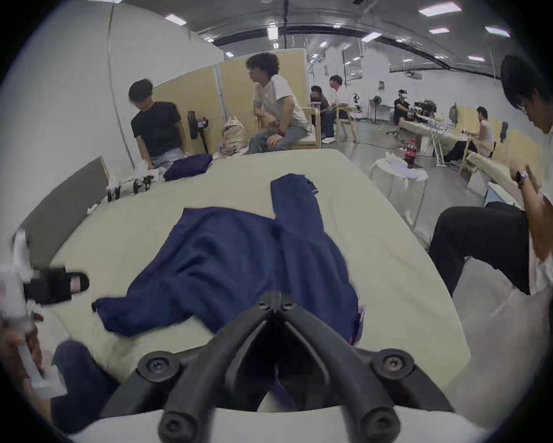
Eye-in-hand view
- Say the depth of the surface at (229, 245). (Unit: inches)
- 14.7 inches
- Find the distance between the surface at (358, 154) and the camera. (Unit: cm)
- 229.8 centimeters
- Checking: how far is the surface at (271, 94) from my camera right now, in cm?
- 112.0 centimeters
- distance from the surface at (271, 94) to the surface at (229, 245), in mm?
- 1300 millimeters
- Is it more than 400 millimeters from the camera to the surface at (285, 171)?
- Yes
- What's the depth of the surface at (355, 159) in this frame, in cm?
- 215.4 centimeters
